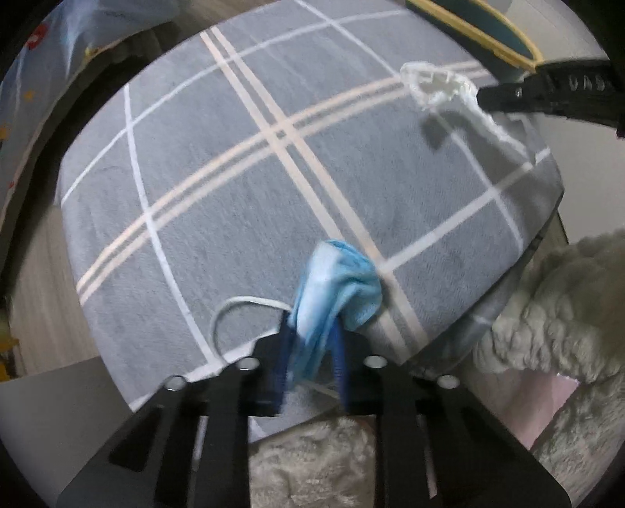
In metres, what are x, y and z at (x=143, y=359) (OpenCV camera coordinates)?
(-0.135, 0.081, 0.144)

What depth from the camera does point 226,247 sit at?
0.152 metres

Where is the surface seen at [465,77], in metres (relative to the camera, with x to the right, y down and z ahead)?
(0.112, -0.134, 0.112)

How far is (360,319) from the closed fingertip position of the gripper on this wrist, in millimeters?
28

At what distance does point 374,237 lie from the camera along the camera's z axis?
0.487 feet

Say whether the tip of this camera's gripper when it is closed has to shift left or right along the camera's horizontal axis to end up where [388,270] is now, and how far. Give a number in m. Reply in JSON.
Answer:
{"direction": "right", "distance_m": 0.047}

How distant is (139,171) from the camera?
160mm

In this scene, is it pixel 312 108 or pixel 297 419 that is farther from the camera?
pixel 312 108

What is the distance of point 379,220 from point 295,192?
5.8 centimetres

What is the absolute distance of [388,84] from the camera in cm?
16.0

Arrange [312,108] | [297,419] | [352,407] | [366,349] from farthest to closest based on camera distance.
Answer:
[312,108] → [297,419] → [366,349] → [352,407]

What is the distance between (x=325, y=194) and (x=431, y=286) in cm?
9.2

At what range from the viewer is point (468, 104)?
11.5cm

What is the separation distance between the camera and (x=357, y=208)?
0.151 meters

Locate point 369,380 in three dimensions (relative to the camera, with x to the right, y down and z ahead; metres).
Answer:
(0.019, 0.041, 0.073)

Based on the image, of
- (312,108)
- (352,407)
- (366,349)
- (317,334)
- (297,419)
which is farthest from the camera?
(312,108)

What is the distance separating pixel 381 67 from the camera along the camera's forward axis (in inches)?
6.38

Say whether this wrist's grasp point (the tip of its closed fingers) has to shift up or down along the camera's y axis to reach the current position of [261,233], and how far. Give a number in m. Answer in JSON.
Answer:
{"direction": "up", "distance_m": 0.051}

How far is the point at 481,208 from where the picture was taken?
146mm

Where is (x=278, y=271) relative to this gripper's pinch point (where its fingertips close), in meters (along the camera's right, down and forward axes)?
(-0.021, -0.026, 0.018)

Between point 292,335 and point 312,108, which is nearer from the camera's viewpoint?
point 292,335

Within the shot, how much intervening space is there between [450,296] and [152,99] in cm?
32.4

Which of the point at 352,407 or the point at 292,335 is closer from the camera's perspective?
the point at 352,407

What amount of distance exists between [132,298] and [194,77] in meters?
0.216

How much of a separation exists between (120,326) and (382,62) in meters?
0.330

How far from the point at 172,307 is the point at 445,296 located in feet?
0.620

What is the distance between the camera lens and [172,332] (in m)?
0.146
